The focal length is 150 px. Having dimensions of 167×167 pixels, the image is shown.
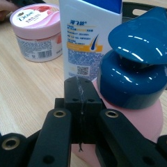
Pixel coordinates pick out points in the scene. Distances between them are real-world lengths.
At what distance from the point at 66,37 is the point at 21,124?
131mm

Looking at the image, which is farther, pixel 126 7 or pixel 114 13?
pixel 126 7

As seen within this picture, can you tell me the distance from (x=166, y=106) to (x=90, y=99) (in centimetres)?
18.5

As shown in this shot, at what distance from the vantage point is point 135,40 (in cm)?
8.7

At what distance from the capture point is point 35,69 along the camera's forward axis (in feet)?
0.87

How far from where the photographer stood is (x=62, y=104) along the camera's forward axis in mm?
90

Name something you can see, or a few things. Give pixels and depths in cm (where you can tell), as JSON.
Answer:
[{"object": "pink bottle", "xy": [140, 117]}, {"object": "white bottle", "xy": [88, 38], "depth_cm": 13.9}]

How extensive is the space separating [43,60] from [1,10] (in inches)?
7.53

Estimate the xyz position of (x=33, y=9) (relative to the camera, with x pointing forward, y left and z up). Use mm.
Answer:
(263, 92, 135)

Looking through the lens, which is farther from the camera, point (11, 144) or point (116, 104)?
point (116, 104)

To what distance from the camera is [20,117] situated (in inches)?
7.94

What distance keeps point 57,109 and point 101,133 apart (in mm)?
26

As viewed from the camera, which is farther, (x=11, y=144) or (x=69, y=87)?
(x=69, y=87)

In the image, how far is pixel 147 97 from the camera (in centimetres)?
10.8

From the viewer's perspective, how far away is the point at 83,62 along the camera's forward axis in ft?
0.53

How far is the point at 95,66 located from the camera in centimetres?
16.4

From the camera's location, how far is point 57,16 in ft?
0.82

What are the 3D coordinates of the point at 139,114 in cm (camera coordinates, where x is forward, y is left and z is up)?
(10.1, -3.5, -1.9)
